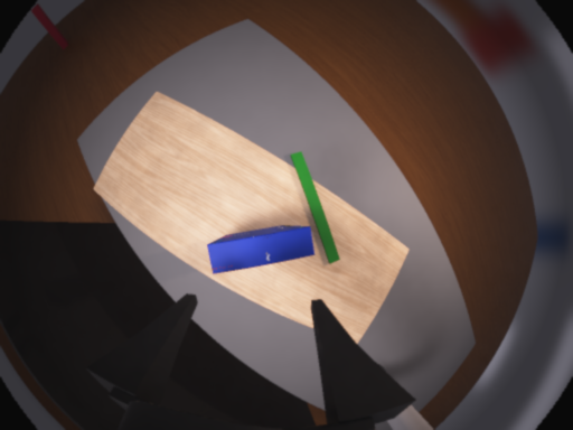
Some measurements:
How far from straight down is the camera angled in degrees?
11°
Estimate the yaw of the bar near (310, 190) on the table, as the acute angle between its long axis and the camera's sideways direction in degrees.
70°
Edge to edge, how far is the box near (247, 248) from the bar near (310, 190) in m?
0.056 m
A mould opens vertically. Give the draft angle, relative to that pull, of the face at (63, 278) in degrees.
0°
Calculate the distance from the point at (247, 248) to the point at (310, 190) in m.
0.207 m
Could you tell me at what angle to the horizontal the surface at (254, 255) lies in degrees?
0°
